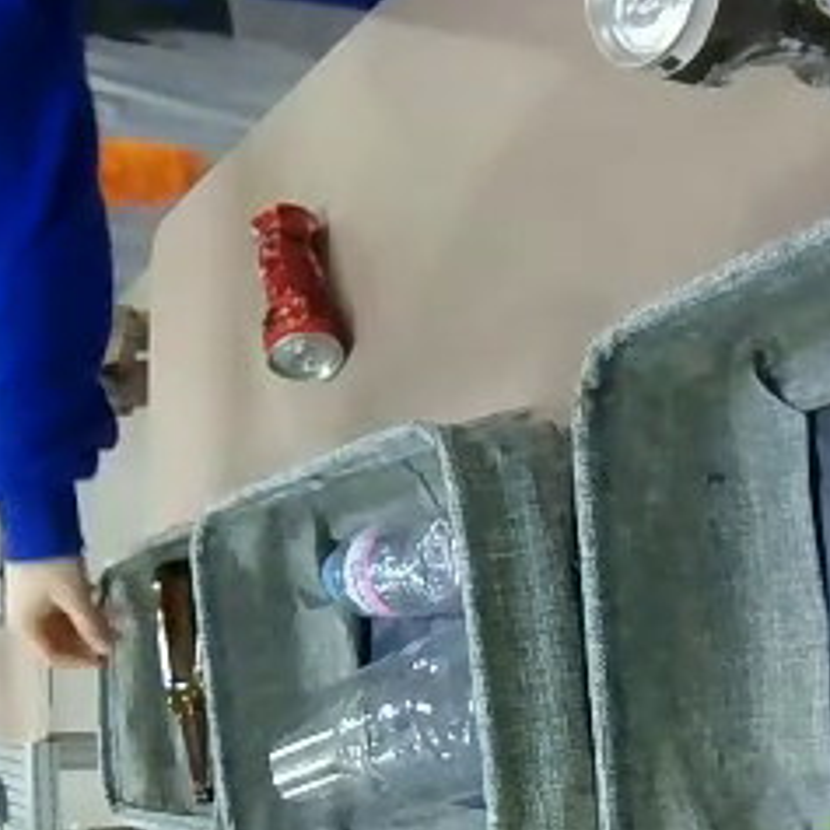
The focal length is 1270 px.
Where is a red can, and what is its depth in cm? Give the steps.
Position in the image: (309, 341)
Edges: (293, 203), (310, 381)
Apparent size = sqrt((310 - 293)^2 + (381 - 203)^2) = 179 px
True size ≈ 12.9 cm
Distance = focal length * true size / apparent size = 1270 * 12.9 / 179 = 91.5 cm
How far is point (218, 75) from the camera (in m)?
2.394
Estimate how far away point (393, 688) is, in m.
0.628
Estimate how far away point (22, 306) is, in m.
0.773
